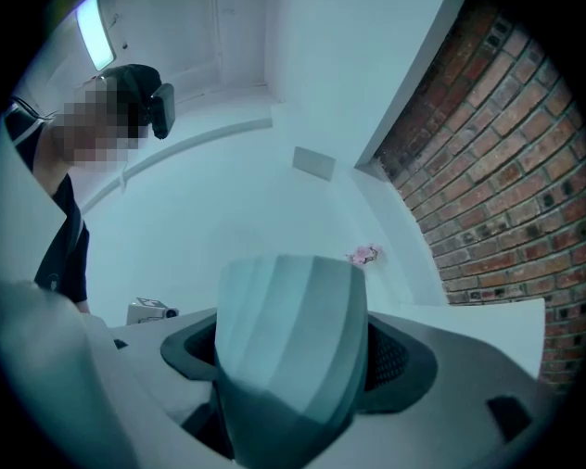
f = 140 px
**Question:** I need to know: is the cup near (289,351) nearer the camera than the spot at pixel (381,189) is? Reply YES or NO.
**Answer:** YES

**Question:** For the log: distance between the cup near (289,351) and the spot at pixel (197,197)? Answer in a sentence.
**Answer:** It's about 0.784 m.

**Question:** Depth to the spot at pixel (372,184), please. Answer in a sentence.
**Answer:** That's 0.566 m.

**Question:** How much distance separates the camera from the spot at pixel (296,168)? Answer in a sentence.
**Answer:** That's 0.739 m.

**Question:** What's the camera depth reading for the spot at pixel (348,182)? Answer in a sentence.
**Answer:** It's 0.597 m away.

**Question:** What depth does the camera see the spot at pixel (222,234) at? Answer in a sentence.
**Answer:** It's about 0.574 m away.

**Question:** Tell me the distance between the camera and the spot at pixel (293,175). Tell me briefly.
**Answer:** Depth: 0.723 m.

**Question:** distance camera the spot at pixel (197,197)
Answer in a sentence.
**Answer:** That's 0.623 m.

